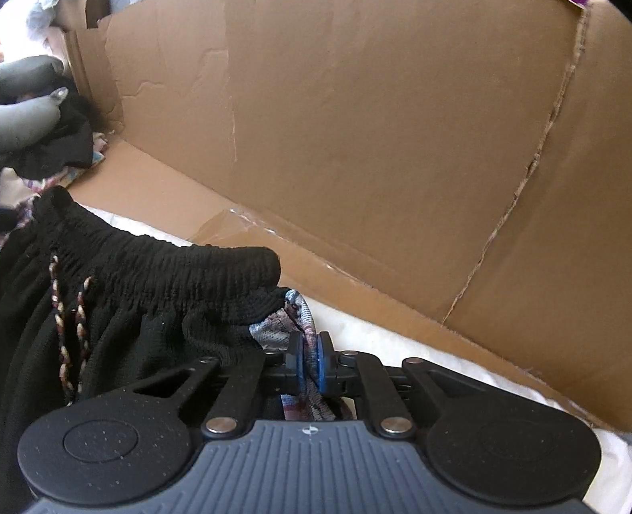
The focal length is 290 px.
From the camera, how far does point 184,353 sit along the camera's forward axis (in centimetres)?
13.1

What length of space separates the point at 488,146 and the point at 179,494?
14.3 cm

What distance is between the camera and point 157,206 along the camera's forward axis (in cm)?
27.7

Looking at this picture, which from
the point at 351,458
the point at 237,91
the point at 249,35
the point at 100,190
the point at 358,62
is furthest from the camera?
the point at 100,190

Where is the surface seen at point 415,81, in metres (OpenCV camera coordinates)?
(0.042, -0.075, 0.106)

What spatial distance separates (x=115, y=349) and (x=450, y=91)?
0.187 m

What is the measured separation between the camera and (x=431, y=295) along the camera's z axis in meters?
0.182

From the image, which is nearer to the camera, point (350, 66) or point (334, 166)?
point (350, 66)

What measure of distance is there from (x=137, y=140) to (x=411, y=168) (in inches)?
15.60

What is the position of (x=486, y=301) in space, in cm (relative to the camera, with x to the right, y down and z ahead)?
(9.9, 2.5, 15.1)

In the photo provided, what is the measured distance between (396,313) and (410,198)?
8.7 centimetres

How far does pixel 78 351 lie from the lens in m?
0.121

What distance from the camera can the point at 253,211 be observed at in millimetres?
256

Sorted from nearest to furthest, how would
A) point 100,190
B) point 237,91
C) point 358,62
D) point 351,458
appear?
point 351,458 → point 358,62 → point 237,91 → point 100,190

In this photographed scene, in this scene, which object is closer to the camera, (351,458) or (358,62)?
(351,458)

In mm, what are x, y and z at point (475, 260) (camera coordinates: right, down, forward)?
(84, 1, 141)

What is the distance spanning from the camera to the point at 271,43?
14.0 centimetres

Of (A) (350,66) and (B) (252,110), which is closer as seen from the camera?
(A) (350,66)

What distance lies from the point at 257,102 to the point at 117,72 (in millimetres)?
298

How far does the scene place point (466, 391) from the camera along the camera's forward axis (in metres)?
0.070

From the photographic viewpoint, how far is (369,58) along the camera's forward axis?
11.3 centimetres

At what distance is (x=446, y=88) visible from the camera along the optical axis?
0.098 metres

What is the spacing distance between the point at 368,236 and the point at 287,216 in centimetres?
7.2
